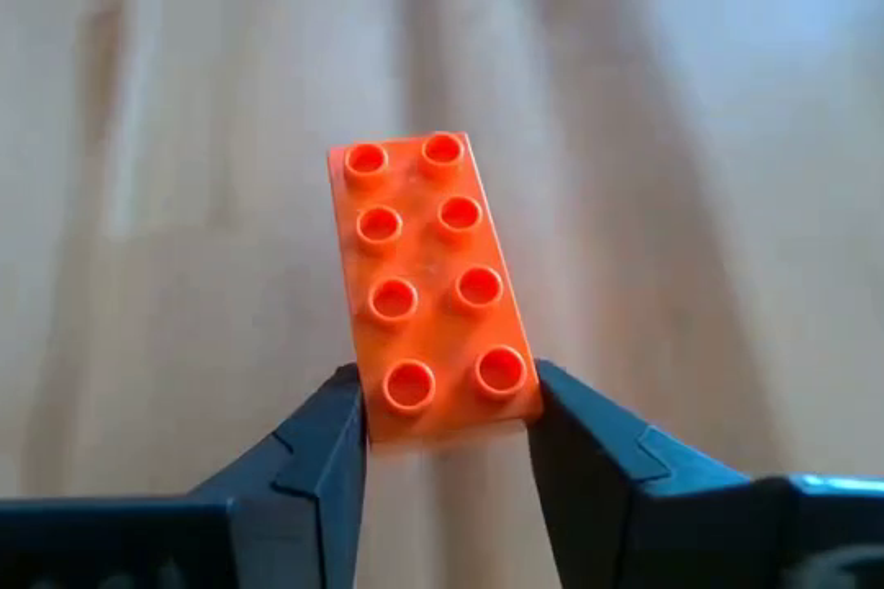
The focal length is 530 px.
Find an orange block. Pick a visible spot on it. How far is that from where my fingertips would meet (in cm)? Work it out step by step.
Where the fingertips would meet: at (445, 387), depth ≈ 10.9 cm
Orange block: at (431, 269), depth ≈ 10.3 cm
Forward = object depth − fingertip depth = 10.3 − 10.9 = -0.6 cm
Right of the fingertips ≈ -0.3 cm
Down from the fingertips ≈ -2.4 cm
Total distance = √(forward² + right² + down²) = √((-0.6)² + (-0.3)² + (-2.4)²) = 2.5 cm
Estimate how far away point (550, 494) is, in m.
0.085
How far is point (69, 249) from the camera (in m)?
0.148
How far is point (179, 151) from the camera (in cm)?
15.8
